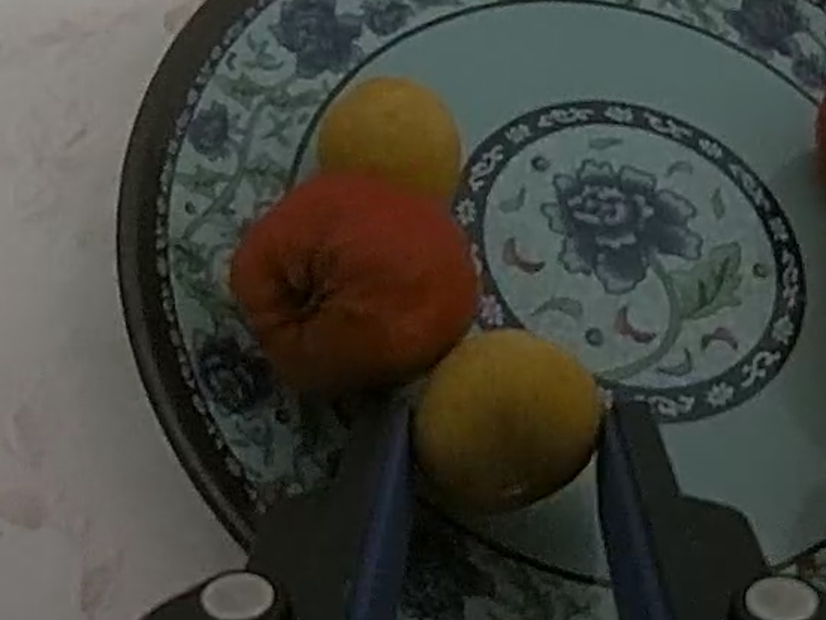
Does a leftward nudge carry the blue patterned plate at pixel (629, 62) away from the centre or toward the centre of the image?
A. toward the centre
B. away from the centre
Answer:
A
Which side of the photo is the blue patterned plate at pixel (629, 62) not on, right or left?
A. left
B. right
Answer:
A
